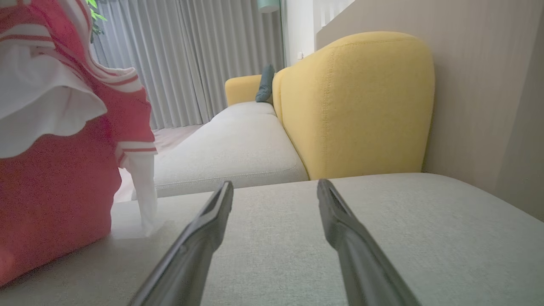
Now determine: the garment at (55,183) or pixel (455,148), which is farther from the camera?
pixel (455,148)

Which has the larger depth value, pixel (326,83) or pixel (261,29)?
pixel (261,29)

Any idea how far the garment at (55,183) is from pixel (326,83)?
20.8 in

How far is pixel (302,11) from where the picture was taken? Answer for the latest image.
74.5 in

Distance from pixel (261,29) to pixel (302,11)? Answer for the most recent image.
66.2 in

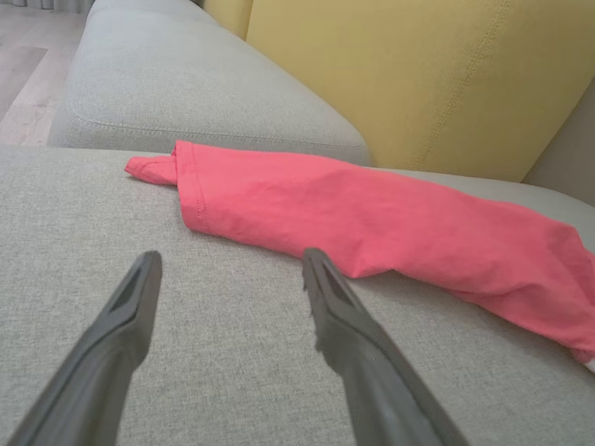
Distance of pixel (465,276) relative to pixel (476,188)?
12.5 in

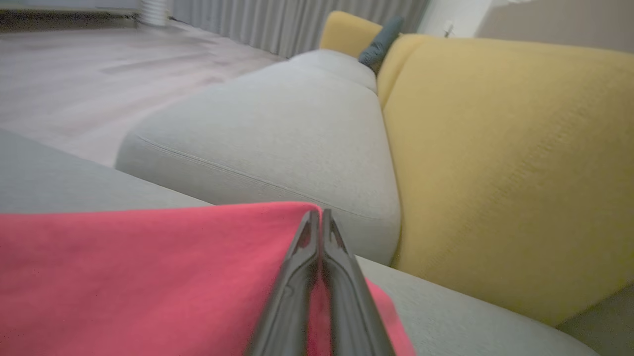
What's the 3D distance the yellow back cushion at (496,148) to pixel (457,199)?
3.5 in

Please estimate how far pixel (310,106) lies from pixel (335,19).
82.1 in

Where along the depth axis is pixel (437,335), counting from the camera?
9.3 in

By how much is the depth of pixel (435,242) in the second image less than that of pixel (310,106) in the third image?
17.0 in

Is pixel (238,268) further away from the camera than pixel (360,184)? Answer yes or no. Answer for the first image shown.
no

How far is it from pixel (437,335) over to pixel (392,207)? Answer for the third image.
10.7 in

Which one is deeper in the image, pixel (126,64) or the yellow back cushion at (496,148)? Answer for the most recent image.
pixel (126,64)

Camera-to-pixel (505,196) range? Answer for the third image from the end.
16.3 in

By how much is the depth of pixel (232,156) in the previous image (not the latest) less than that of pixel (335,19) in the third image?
75.2 in

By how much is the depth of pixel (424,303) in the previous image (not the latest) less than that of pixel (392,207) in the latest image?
8.5 in

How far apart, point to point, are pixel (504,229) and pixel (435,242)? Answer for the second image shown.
3.7 in

